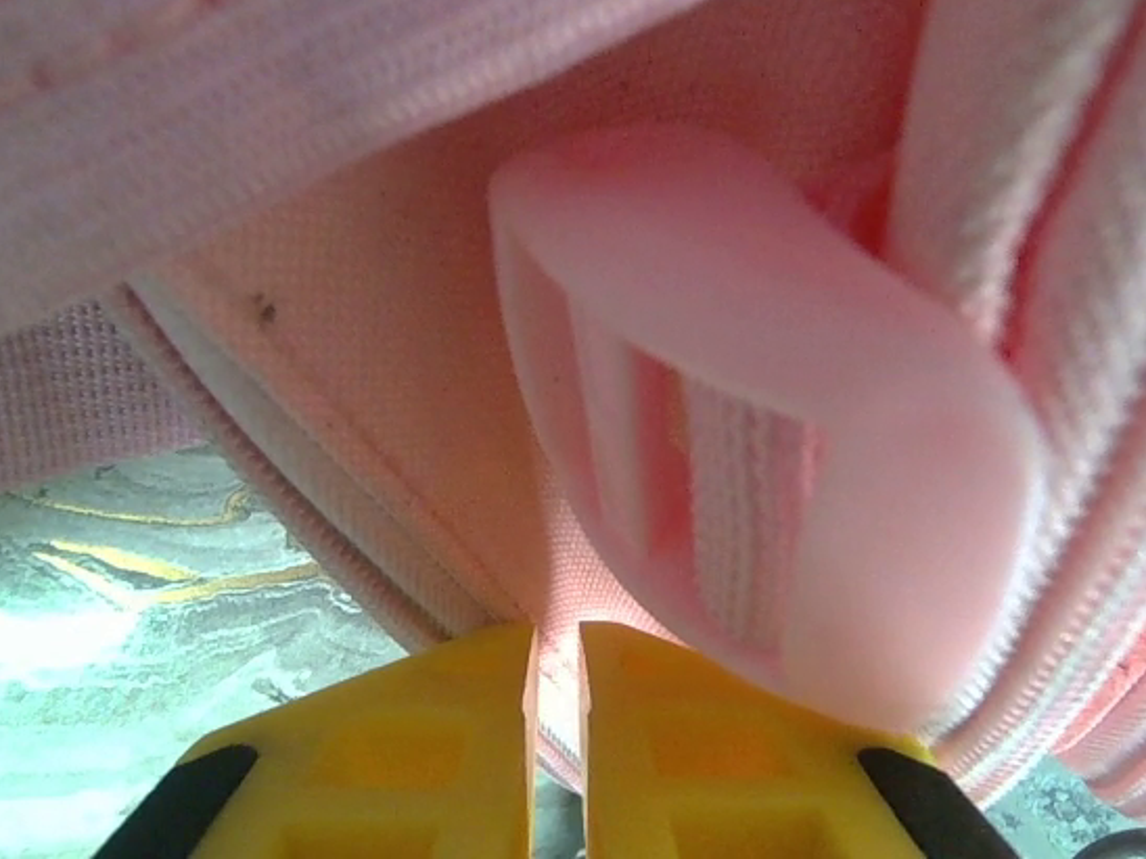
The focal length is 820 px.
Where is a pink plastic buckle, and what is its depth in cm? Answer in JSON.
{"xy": [663, 262], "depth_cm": 6.4}
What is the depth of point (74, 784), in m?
0.106
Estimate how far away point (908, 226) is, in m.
0.061
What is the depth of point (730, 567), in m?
0.068
